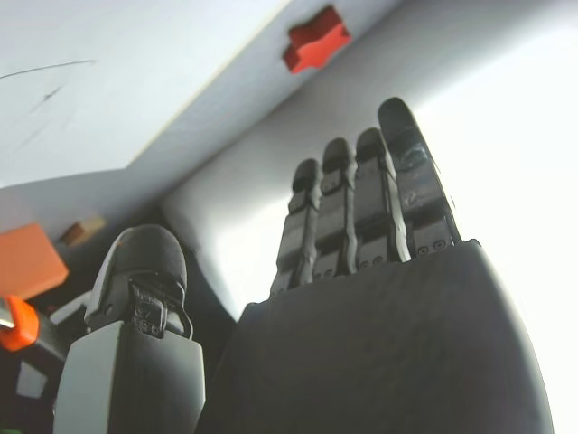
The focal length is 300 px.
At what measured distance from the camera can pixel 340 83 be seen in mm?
350

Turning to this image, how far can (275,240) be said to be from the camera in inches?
17.66

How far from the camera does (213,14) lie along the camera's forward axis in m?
0.160

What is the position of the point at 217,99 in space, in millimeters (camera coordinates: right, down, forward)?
(-82, -118, 266)

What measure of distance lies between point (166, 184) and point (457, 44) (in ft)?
1.336

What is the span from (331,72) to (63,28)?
282mm

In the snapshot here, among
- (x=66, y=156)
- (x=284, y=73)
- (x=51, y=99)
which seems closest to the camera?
(x=51, y=99)

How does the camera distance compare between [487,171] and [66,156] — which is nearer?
[66,156]

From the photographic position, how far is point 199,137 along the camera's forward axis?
336 mm

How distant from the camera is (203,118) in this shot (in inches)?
11.44

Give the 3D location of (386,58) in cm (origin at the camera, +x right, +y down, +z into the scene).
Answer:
(8.4, -18.9, 32.5)

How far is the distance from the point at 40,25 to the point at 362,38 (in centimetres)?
29.9

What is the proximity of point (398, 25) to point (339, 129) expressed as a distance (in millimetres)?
121

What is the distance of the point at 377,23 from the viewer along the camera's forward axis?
315mm

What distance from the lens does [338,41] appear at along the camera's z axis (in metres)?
0.258

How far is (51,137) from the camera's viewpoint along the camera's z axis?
182mm

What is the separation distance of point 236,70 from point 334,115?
156mm

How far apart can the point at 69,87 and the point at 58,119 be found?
3.0cm

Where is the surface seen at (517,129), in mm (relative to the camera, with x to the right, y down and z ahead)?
(219, -107, 311)

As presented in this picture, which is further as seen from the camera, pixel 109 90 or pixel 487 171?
pixel 487 171

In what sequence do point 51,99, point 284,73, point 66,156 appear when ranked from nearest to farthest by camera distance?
point 51,99 → point 66,156 → point 284,73

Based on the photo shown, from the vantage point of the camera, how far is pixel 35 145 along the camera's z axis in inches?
7.04

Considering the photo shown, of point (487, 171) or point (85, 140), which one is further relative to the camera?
point (487, 171)
